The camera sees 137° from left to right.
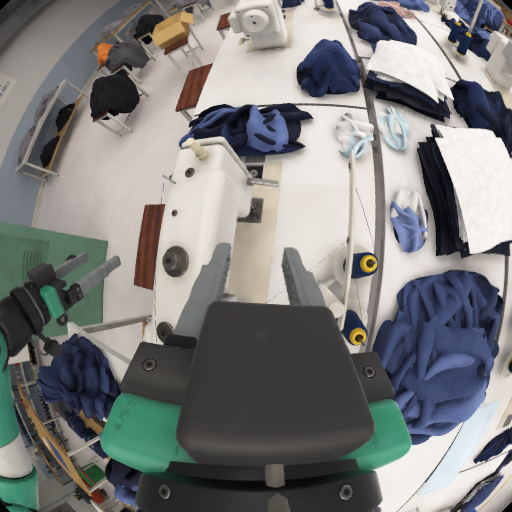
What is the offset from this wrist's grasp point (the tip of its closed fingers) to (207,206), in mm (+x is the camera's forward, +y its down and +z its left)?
(95, -62, 63)

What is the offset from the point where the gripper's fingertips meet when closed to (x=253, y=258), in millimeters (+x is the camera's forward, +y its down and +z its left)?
(323, 7, 6)

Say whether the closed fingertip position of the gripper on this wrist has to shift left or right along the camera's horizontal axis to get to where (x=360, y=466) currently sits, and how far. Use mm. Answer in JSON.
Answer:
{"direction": "right", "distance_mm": 24}

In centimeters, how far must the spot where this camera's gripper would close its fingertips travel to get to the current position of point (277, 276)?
31.5

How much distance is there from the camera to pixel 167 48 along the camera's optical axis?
1195 mm

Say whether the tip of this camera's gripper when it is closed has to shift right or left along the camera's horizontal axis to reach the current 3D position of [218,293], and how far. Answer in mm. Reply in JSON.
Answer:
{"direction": "left", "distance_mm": 20}

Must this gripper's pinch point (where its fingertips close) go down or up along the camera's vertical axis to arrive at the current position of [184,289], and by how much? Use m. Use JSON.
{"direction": "down", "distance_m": 0.044}

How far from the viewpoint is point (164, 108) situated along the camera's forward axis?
166.3 centimetres

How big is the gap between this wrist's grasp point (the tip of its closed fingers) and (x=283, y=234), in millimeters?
321

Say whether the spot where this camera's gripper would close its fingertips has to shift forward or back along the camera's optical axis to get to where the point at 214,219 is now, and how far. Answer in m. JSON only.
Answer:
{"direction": "forward", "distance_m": 0.100}

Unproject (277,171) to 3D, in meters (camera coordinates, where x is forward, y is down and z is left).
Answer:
(0.493, -0.206, -0.053)

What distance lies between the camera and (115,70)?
59.75 inches

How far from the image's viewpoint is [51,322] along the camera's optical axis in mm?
1084

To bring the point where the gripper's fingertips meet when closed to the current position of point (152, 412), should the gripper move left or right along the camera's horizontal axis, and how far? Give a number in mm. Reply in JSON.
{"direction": "left", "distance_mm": 26}

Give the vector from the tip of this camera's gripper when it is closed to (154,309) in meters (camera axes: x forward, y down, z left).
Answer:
(0.105, 0.077, 0.145)

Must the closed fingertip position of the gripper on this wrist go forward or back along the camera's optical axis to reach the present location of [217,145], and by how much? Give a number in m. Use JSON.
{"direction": "forward", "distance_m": 0.105}

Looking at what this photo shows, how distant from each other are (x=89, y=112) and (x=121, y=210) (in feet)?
8.799

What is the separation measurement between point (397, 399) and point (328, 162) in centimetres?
56.4

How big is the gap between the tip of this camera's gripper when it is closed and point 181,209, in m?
0.158

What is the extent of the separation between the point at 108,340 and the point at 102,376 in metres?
1.388
